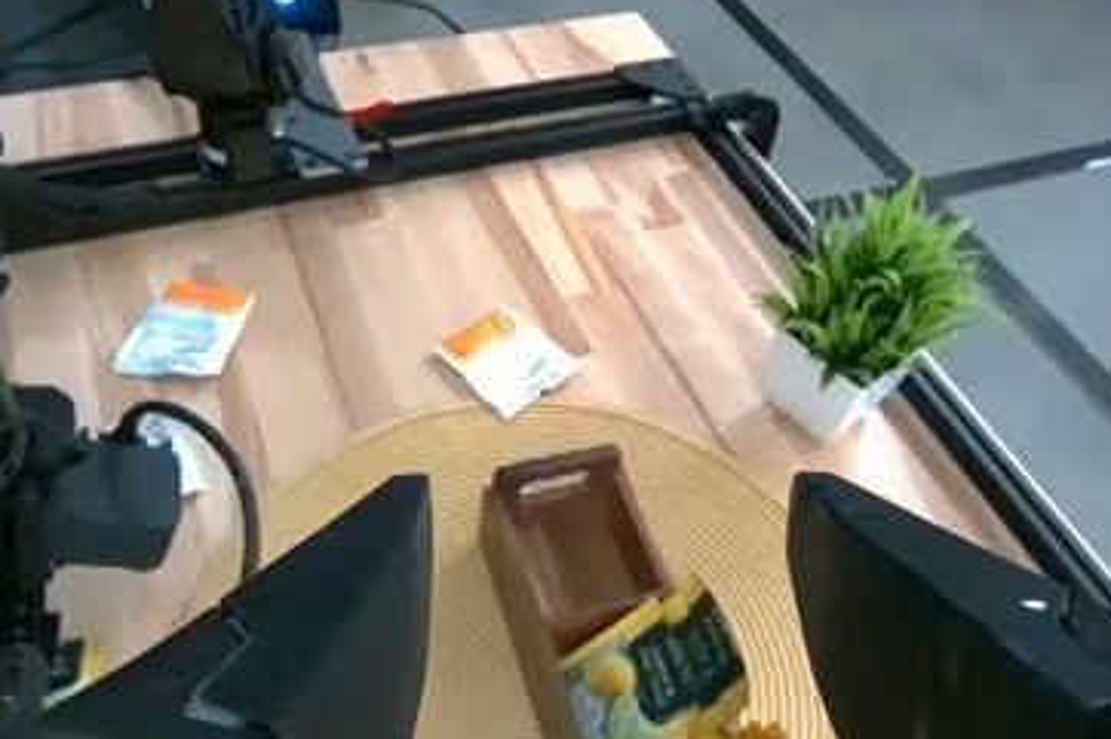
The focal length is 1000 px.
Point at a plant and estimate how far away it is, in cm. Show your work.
Location: (885, 292)
Opposite edges: (791, 336), (966, 229)
Size in the image = √((966 − 791)² + (336 − 229)²) = 205 px
Actual size ≈ 11.4 cm
Distance from the camera = focal length × actual size / size in the image = 1000 × 11.4 / 205 = 55.6 cm
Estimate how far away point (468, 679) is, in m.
0.51
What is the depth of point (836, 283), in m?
0.56
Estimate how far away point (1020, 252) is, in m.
2.12
